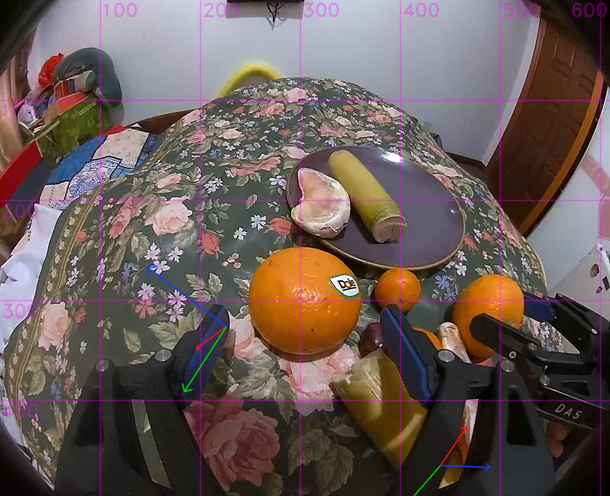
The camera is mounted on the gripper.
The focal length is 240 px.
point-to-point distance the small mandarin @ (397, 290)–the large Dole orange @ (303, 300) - 7.3 cm.
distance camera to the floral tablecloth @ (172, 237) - 17.2 cm.
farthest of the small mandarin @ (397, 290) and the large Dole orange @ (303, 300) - The small mandarin.
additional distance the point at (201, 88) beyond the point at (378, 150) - 77.1 cm.
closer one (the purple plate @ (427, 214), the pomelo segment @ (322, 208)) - The pomelo segment.
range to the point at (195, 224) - 18.5 cm.
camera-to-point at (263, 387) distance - 11.6 cm.
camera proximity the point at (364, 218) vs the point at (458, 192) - The point at (364, 218).
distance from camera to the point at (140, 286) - 13.3 cm.
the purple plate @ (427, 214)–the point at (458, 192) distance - 10.7 cm.
